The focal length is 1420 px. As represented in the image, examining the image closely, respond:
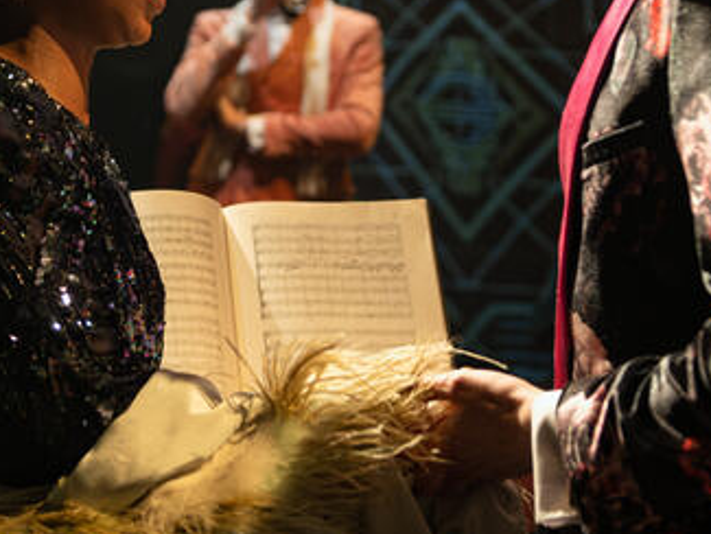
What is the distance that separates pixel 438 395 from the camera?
1.56 metres

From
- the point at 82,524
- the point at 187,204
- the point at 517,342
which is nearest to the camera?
the point at 82,524

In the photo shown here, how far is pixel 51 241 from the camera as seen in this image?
55.2 inches

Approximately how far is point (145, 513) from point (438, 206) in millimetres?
4531

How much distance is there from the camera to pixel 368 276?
1848 mm

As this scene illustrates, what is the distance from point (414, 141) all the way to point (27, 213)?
14.9ft

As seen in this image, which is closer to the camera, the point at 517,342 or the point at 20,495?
the point at 20,495

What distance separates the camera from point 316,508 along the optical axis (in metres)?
1.46

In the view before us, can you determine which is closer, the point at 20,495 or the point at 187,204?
the point at 20,495

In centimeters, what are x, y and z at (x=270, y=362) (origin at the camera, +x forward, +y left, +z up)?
(155, 9, -10)

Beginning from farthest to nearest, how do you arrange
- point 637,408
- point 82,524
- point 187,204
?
point 187,204 → point 82,524 → point 637,408

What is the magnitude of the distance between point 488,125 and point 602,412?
15.8 ft

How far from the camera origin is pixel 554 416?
126 cm

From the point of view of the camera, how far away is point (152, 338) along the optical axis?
4.90 ft

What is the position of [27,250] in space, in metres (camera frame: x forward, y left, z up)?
(1.38, 0.32, 0.02)

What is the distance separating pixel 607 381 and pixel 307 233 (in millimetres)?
709

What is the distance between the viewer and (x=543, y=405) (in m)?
1.30

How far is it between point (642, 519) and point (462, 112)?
4.81 meters

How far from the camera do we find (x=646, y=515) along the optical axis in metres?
1.19

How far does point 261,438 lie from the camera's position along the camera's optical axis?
1493mm

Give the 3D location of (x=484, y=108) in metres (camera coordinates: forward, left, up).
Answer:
(5.94, -0.54, 0.66)

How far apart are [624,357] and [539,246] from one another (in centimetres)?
472

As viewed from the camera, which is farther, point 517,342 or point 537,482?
point 517,342
